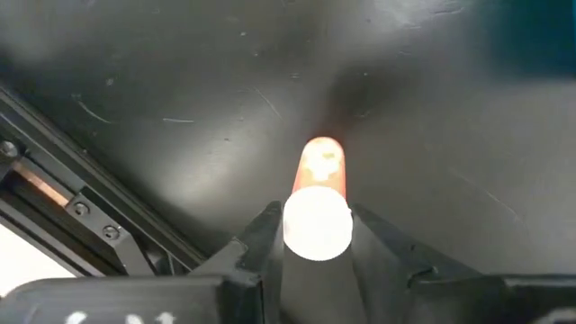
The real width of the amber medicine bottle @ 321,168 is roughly 0.8 inches.
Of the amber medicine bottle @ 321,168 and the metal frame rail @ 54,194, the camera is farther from the metal frame rail.
